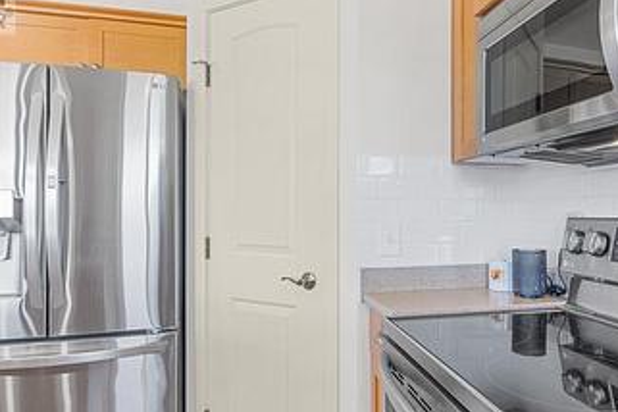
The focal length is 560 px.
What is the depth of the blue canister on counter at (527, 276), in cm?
181.0
